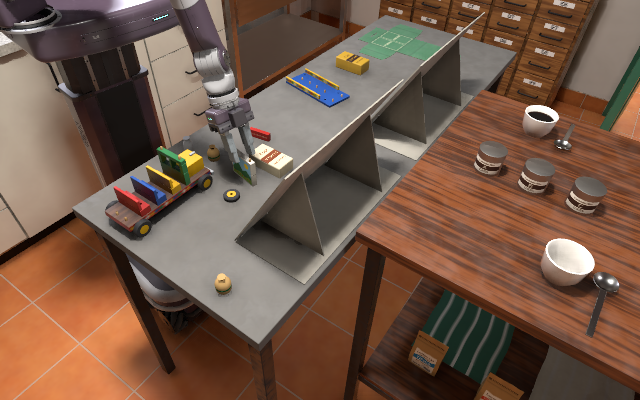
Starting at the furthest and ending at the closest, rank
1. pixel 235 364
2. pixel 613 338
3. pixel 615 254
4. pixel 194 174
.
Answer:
pixel 235 364 > pixel 194 174 > pixel 615 254 > pixel 613 338

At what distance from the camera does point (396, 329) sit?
1490 mm

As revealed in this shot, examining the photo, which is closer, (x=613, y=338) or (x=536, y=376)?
(x=613, y=338)

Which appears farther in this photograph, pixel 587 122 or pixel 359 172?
pixel 587 122

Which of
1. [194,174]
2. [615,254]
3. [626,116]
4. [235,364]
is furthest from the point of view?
[626,116]

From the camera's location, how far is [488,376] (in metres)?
1.245

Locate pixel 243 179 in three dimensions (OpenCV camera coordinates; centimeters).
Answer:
(-19.5, -5.2, 111.7)

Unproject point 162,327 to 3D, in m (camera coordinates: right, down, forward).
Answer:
(-0.626, 0.507, 1.745)

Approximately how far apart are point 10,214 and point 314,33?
92.20 inches

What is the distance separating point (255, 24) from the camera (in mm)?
3386

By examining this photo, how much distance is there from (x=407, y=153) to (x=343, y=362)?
0.884 metres

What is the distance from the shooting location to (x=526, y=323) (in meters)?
0.791

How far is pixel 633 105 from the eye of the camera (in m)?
3.067

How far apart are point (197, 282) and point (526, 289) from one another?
2.113 ft

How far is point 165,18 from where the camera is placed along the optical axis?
3.578 ft

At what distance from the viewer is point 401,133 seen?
1.271 metres

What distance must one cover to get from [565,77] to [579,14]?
2.126ft

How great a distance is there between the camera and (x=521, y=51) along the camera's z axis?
2.705m

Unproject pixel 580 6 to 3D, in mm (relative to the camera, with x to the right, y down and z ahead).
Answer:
(1415, -1051, 2383)

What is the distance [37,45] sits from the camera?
94.3cm

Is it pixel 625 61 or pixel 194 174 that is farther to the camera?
pixel 625 61

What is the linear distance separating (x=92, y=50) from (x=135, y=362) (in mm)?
1155

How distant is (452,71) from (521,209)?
54.4 centimetres
